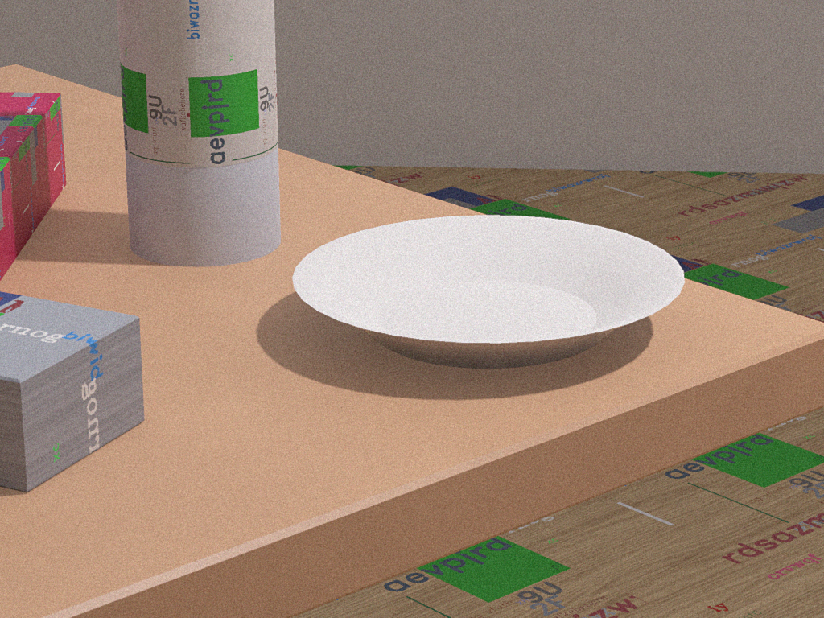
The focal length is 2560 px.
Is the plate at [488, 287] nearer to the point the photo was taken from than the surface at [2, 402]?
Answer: No.
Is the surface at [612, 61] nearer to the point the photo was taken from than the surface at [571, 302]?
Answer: No.
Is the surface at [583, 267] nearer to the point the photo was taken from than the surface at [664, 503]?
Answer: Yes.
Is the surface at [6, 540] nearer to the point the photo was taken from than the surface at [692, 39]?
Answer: Yes.
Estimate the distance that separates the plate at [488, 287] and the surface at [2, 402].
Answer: Around 0.232 m.
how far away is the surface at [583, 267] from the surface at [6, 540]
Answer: Around 0.282 m.
